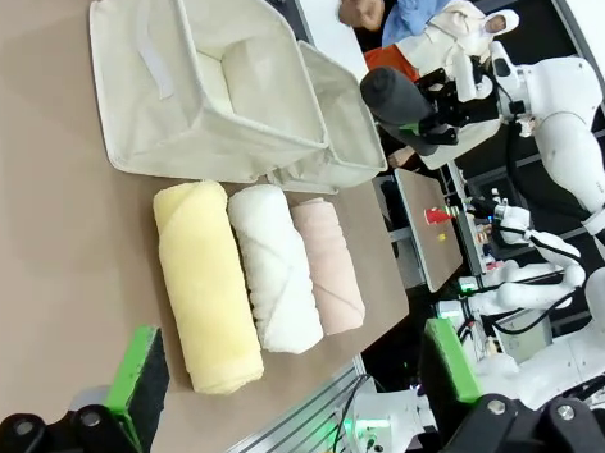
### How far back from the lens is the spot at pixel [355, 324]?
The depth is 69.7 cm.

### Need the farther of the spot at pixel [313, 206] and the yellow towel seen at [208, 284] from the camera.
It would be the spot at pixel [313, 206].

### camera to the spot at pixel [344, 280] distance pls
70.5 cm, roughly.

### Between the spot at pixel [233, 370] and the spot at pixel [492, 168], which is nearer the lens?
The spot at pixel [233, 370] is the nearer one.

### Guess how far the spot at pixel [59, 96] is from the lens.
Estimated at 40.2 cm.

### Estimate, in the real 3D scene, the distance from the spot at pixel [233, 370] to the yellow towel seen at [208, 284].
They're about 8.5 cm apart.

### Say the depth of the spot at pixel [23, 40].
Approximately 37.1 cm.

